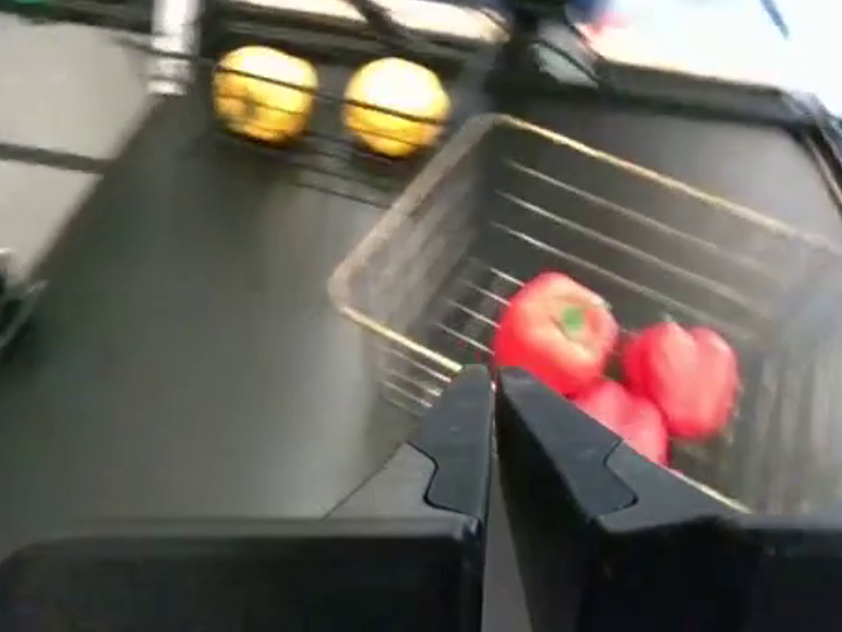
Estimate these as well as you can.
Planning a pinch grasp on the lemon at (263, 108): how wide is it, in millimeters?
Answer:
91 millimeters
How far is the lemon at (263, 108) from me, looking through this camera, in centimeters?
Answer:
55.5 centimeters
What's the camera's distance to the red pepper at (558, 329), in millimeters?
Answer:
385 millimeters
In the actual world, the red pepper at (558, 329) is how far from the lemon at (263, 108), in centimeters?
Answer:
35.4 centimeters
